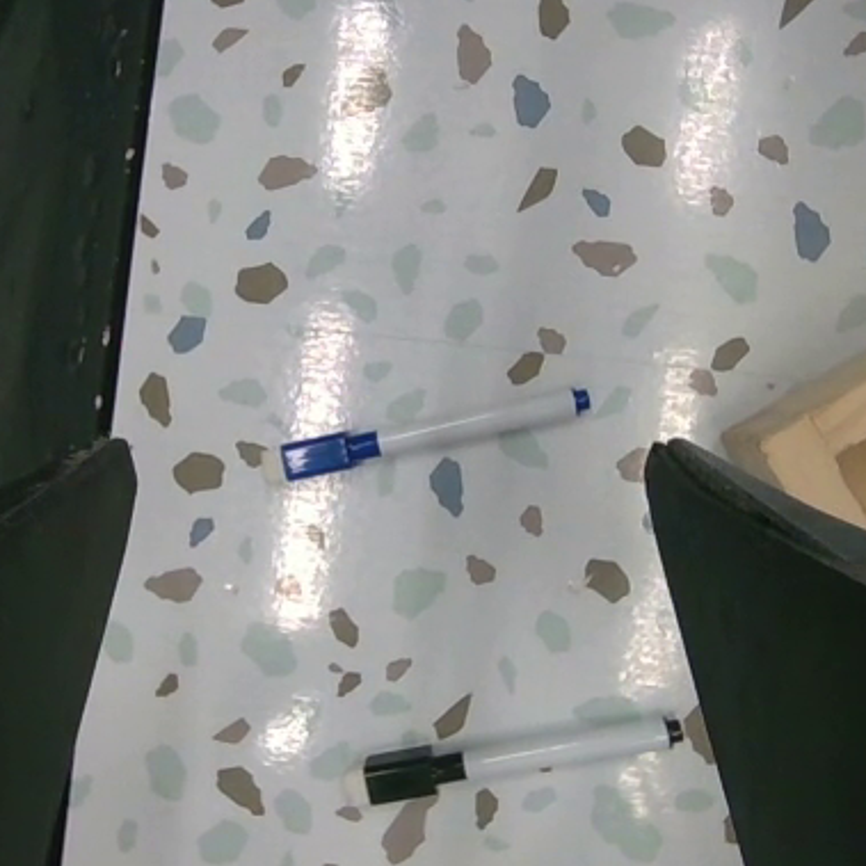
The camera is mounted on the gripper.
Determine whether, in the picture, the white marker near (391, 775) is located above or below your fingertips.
below
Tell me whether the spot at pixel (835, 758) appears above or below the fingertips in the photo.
below
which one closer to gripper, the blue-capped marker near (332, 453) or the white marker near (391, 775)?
blue-capped marker
